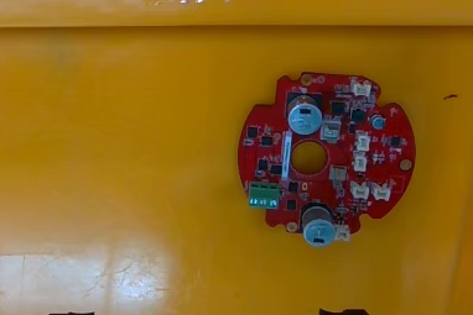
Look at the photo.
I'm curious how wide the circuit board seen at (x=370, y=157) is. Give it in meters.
0.088
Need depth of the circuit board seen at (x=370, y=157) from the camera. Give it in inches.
10.0
